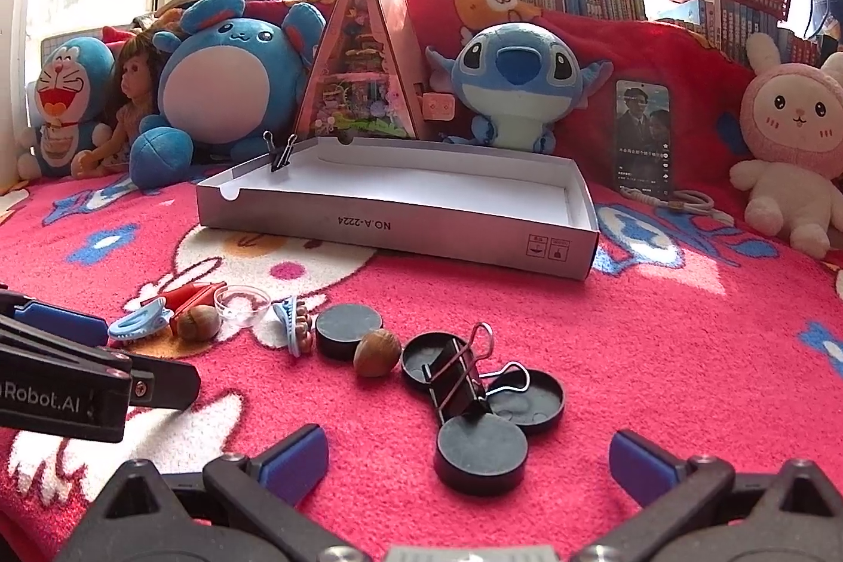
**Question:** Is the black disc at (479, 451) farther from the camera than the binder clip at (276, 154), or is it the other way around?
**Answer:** binder clip

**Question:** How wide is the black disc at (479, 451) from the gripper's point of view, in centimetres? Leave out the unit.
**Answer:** 3.1

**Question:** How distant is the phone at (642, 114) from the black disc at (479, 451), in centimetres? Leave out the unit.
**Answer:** 50.8

